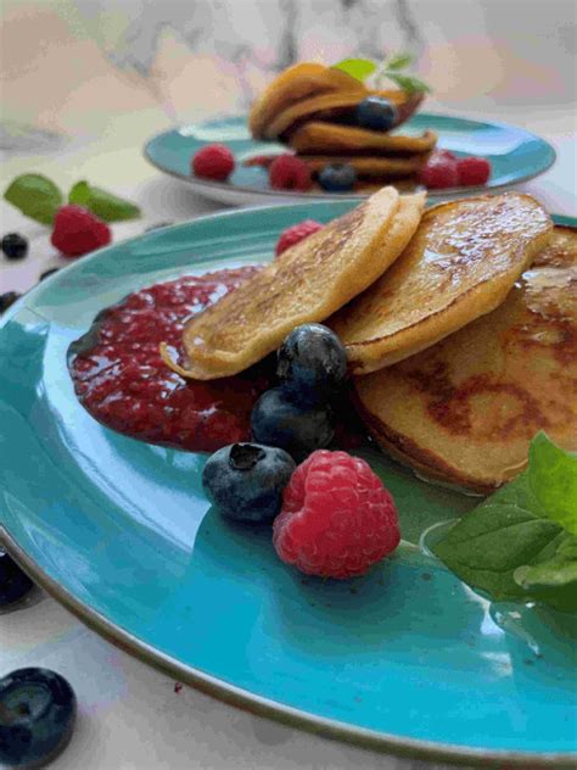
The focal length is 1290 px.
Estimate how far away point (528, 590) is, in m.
0.246
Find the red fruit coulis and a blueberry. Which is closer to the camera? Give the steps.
Red fruit coulis: pixel (149, 381), depth ≈ 31.4 cm
Blueberry: pixel (247, 480), depth ≈ 26.9 cm
Depths: 26.9 < 31.4
Closer to the camera: blueberry
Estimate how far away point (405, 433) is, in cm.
28.9
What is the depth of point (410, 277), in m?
0.308
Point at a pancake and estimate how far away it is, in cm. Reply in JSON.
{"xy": [300, 285], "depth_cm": 31.4}
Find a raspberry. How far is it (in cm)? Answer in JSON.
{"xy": [335, 517], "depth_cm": 25.5}
